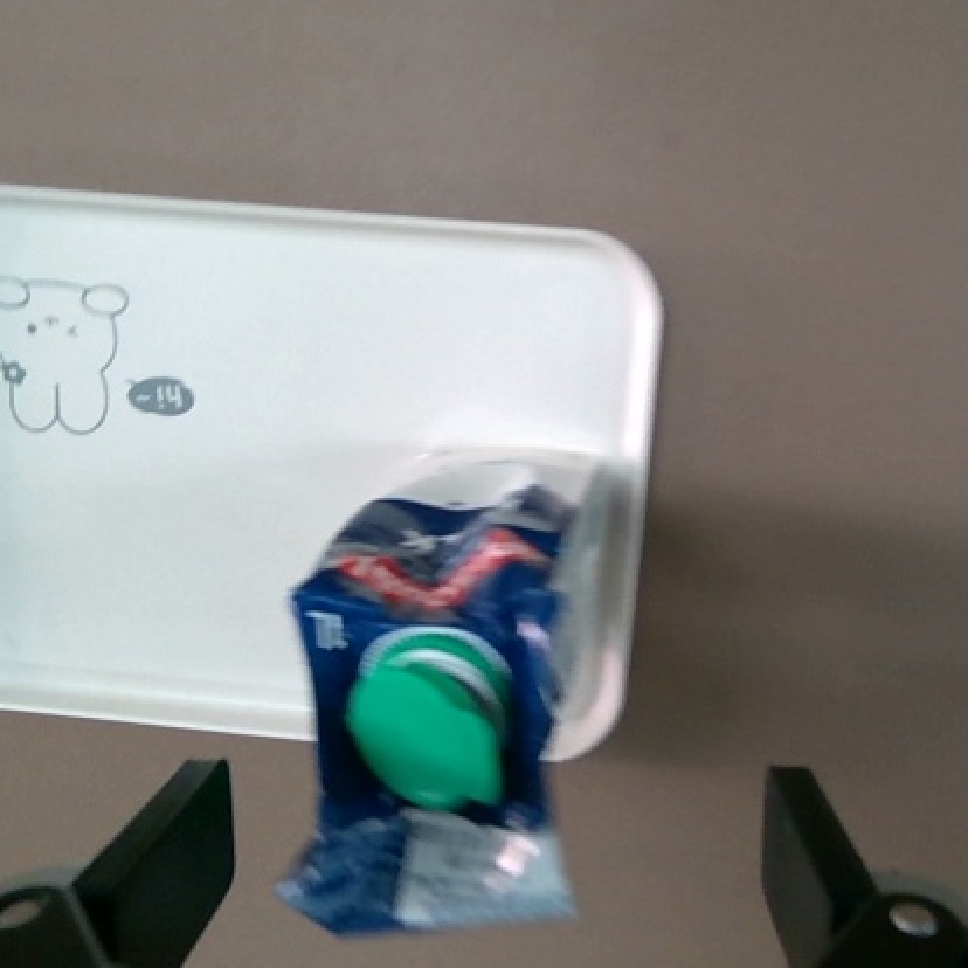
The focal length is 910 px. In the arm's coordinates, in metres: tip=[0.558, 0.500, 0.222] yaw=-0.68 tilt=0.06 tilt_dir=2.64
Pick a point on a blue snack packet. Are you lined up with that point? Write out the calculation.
Blue snack packet: pixel (424, 711)
Spot straight below the gripper: (529, 693)
Offset right in the picture ≈ -0.022 m
Offset up in the picture ≈ -0.001 m
Picture right, in the arm's axes = (cos(yaw), sin(yaw)) = (cos(-0.68), sin(-0.68)) = (0.778, -0.629)
Picture up, in the arm's axes = (-sin(yaw), cos(yaw)) = (0.629, 0.778)
Move = offset right · picture right + offset up · picture up = -0.022 · (0.778, -0.629) + (-0.001) · (0.629, 0.778) = (-0.018, 0.013) m
Target = tip + move = (0.558, 0.500) + (-0.018, 0.013) = (0.540, 0.513) m
Distance to move = √((-0.018)² + 0.013²) = 0.022 m
Lined up (within 0.02 m)? 0.022 ≥ 0.02, so no
